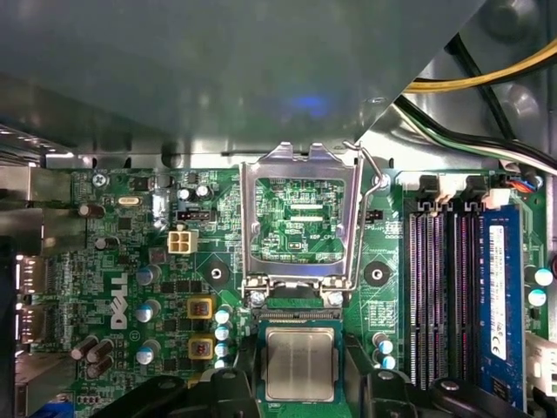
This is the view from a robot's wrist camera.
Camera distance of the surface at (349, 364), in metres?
0.131
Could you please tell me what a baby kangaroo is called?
A joey
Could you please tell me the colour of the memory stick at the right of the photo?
Blue
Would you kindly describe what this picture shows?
It shows the inside of a Dell computer, with a green circuit board, an open processor socket bracket, a processor held between black gripper fingers, and memory slots on the right.
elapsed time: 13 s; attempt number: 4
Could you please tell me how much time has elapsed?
13 s
